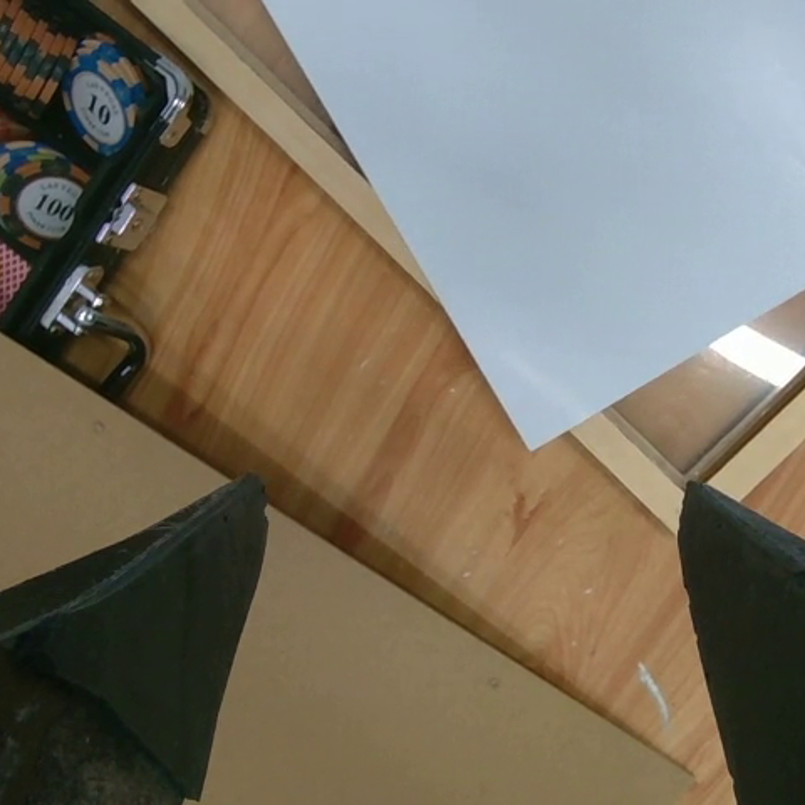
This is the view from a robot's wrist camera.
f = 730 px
To grab the sheet near (638, 160), do I steer left or right?
Options: right | left
Answer:
right
the depth at the sheet near (638, 160)?
Options: 29.7 cm | 62.9 cm
Answer:
29.7 cm
